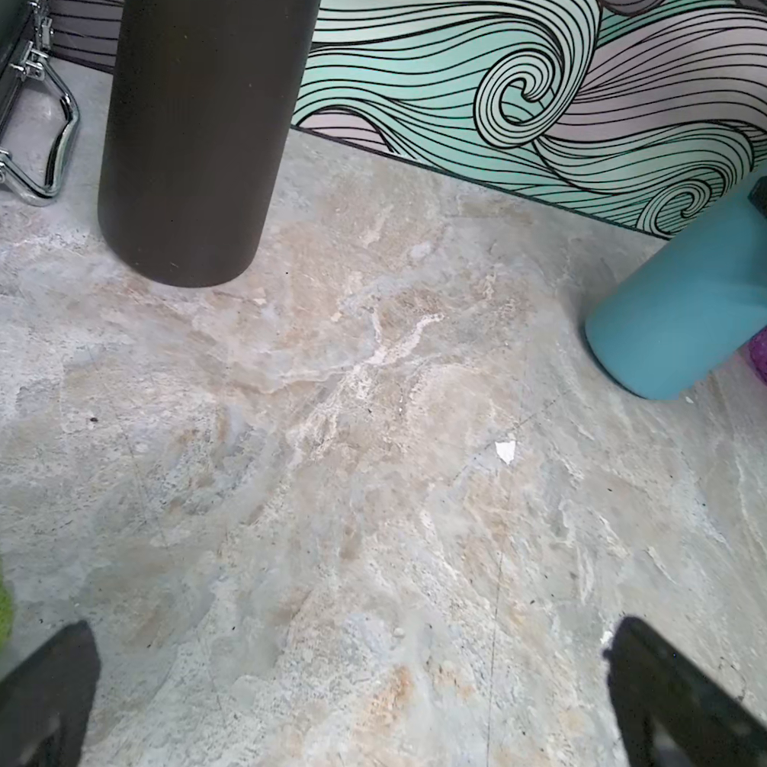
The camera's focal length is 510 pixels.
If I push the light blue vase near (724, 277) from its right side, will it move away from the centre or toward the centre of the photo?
toward the centre
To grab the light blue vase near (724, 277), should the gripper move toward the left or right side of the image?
right
